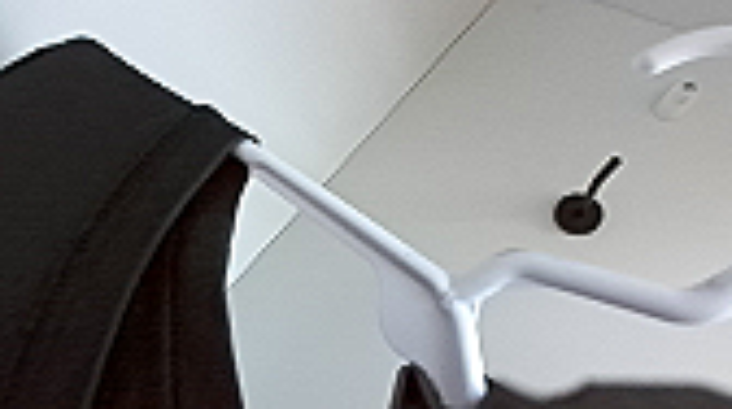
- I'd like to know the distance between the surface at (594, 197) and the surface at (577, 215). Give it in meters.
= 0.027
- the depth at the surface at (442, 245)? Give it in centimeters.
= 44.0
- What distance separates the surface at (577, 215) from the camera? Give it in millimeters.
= 403
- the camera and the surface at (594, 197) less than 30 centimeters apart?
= No.
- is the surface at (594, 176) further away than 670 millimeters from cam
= No.
